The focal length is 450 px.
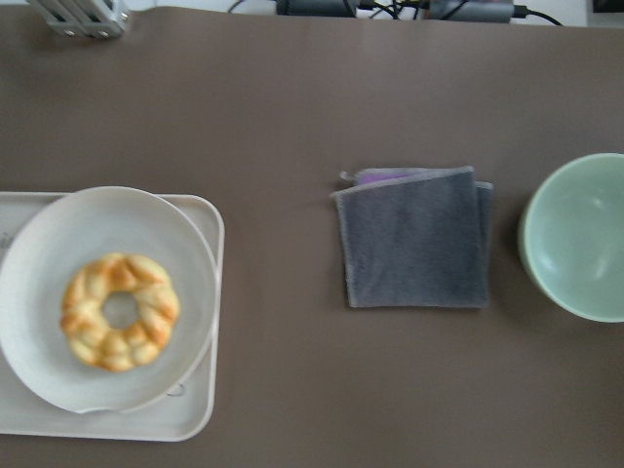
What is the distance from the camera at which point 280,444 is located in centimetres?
40.4

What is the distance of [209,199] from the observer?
42.3 centimetres

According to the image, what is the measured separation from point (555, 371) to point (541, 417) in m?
0.042

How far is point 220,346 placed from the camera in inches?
16.21

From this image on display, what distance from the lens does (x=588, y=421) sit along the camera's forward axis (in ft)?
1.302

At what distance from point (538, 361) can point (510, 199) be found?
0.148m

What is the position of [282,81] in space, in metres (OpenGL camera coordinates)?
(-0.030, 0.145, -0.432)

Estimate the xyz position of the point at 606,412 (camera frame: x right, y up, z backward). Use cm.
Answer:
(26.0, -16.0, -39.7)

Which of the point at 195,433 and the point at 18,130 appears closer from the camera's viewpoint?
the point at 195,433

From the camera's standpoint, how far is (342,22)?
0.435 meters

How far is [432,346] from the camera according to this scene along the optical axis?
407 mm

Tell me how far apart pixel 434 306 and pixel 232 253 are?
191mm

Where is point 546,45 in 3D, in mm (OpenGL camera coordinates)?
(221, 177, -425)

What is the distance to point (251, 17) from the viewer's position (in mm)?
438

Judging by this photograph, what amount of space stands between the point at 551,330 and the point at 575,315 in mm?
26

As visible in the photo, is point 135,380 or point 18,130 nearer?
point 135,380

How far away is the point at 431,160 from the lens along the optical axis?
420 millimetres

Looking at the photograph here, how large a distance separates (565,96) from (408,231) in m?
0.196

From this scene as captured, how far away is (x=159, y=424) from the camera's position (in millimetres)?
408

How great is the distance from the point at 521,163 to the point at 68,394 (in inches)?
18.11
